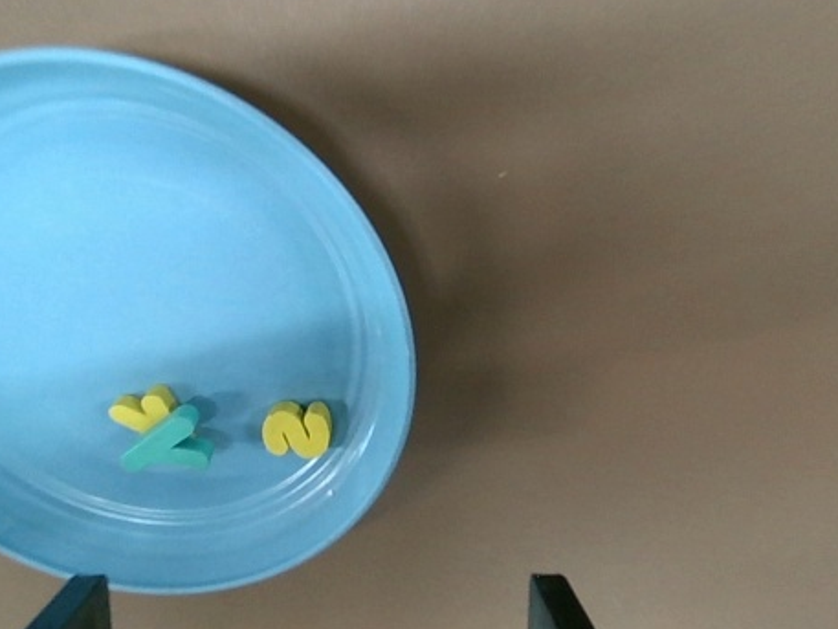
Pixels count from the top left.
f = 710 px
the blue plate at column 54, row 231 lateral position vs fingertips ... left by 9.3 centimeters
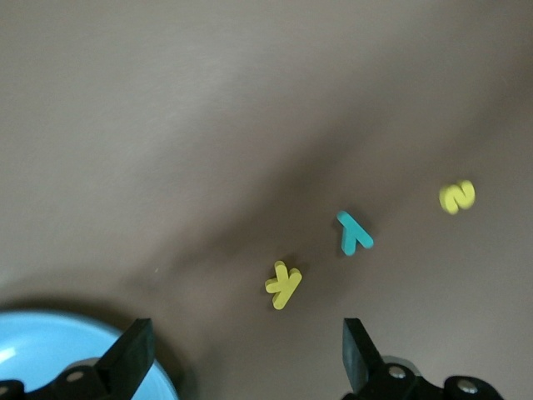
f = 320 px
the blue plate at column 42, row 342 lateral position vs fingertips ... left by 15.1 centimeters
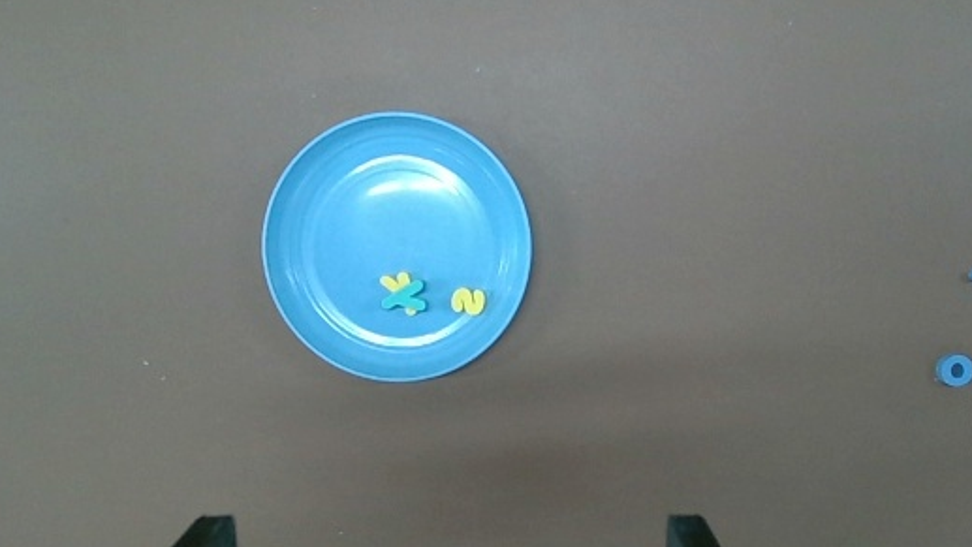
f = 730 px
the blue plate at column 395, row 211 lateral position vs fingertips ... left by 6.9 centimeters
